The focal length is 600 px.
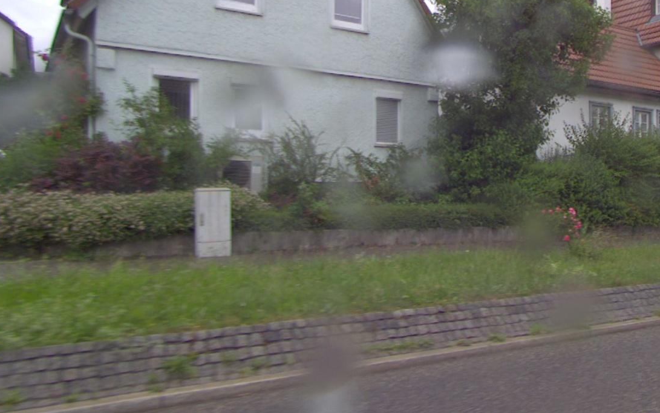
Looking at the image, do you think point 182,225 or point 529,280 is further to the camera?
point 182,225

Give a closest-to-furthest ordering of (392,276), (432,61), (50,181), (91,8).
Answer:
1. (392,276)
2. (50,181)
3. (91,8)
4. (432,61)

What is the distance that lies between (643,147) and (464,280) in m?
9.30

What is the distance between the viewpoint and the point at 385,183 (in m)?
11.7

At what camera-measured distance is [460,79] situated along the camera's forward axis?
463 inches

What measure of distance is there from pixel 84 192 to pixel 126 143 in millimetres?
882

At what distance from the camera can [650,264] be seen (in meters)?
7.20

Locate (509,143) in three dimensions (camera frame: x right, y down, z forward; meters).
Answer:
(3.74, -1.25, 12.01)

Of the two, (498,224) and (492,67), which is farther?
(492,67)

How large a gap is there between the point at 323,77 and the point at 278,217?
151 inches

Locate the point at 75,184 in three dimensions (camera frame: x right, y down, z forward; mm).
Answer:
(-3632, -331, 9472)

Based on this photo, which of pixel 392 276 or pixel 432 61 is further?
pixel 432 61

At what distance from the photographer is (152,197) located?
9.20m

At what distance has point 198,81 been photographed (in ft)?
37.7

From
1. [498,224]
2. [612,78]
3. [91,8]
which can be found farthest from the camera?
[612,78]

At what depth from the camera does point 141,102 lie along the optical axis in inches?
433

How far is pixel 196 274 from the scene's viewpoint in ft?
20.0

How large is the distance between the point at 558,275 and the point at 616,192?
23.9ft

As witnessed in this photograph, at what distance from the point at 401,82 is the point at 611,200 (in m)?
5.32

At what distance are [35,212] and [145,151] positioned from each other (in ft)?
5.34

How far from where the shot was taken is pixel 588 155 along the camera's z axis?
12368 mm

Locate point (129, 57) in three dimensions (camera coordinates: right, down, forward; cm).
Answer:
(-342, -250, 1101)

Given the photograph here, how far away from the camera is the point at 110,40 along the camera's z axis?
10827 mm
